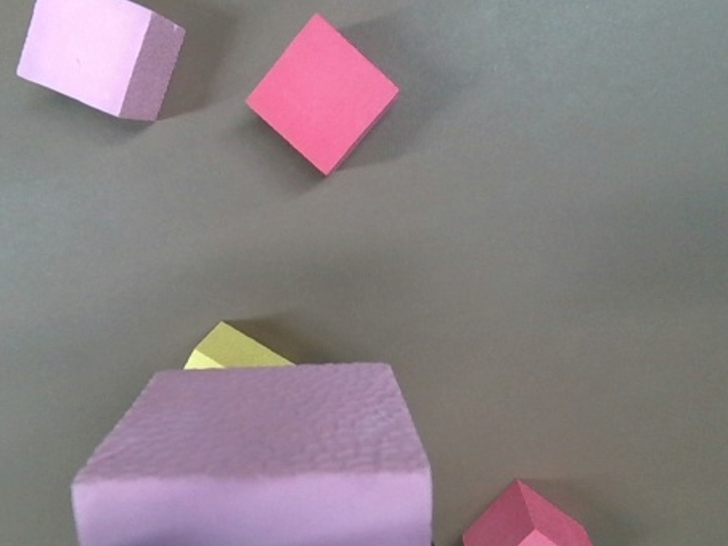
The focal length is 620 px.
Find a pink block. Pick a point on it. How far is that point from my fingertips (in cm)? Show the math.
Where the fingertips would meet: at (280, 521), depth ≈ 16.4 cm
Pink block: at (323, 95), depth ≈ 32.6 cm
Ahead = object depth - fingertip depth = 32.6 - 16.4 = 16.2 cm
Right of the fingertips ≈ 1.2 cm
Down from the fingertips ≈ -16.4 cm
Distance = √(ahead² + right² + down²) = √(16.2² + 1.2² + (-16.4)²) = 23.1 cm
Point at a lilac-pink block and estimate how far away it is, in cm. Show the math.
Position in the image: (251, 505)
Edges: (78, 524), (430, 517)
Apparent span = √((430 - 78)² + (524 - 517)²) = 352 px
Physical span ≈ 5.7 cm
Distance = focal length · physical span / apparent span = 620 · 5.7 / 352 = 10.0 cm
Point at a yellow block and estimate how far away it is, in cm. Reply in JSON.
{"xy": [224, 347], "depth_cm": 39.0}
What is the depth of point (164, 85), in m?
0.387
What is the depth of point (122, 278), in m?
0.427
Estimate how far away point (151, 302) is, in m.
0.428
